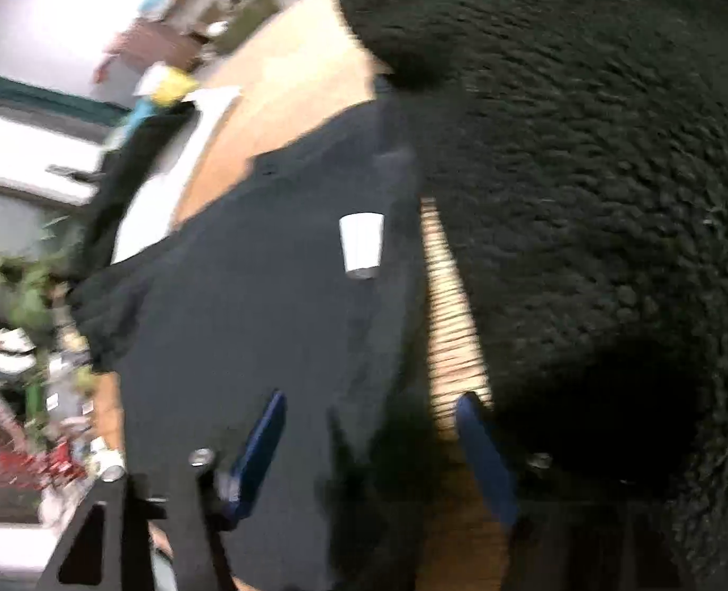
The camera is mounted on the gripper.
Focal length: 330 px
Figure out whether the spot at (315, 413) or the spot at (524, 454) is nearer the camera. spot at (524, 454)
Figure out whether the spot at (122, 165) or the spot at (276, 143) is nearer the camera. spot at (276, 143)
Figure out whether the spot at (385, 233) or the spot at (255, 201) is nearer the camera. spot at (385, 233)
